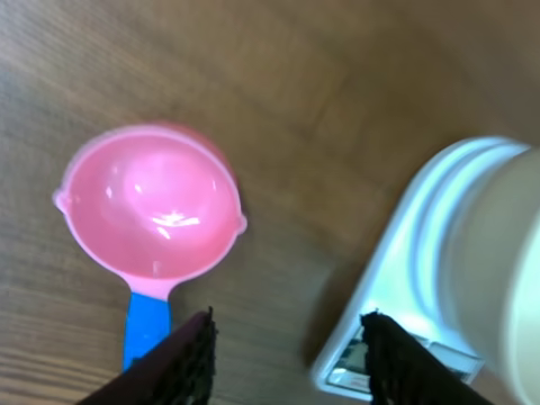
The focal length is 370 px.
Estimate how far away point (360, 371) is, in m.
0.25
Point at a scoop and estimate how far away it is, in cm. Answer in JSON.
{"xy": [147, 196], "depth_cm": 17.1}
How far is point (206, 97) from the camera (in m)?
0.19
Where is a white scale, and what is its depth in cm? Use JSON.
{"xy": [398, 288], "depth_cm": 24.6}
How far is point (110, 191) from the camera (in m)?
0.16
